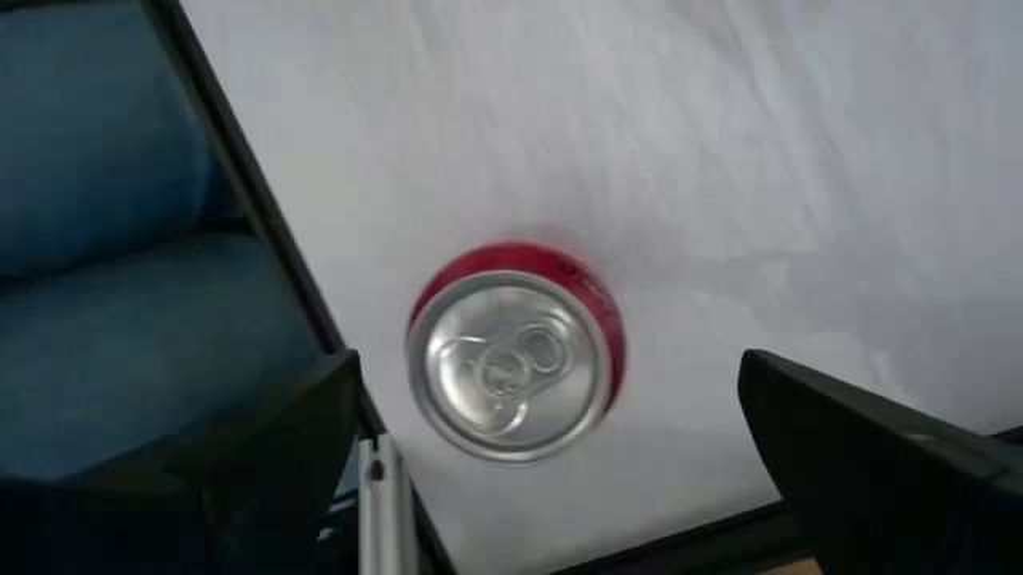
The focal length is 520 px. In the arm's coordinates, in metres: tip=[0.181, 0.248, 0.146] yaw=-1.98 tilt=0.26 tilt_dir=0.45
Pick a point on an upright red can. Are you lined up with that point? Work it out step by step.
Upright red can: at (512, 372)
Where the gripper would land: (572, 336)
Error right in the image ≈ -0.016 m
Error up in the image ≈ -0.010 m
Image right, in the arm's axes = (cos(yaw), sin(yaw)) = (cos(-1.98), sin(-1.98)) = (-0.398, -0.917)
Image up, in the arm's axes = (-sin(yaw), cos(yaw)) = (0.917, -0.398)
Move = error right × image right + error up × image up = -0.016 × (-0.398, -0.917) + (-0.010) × (0.917, -0.398) = (-0.003, 0.019) m
Goal = tip + move = (0.181, 0.248) + (-0.003, 0.019) = (0.178, 0.267) m
Distance to move = √((-0.003)² + 0.019²) = 0.019 m
Lined up (within 0.02 m)? 0.019 < 0.02, so yes
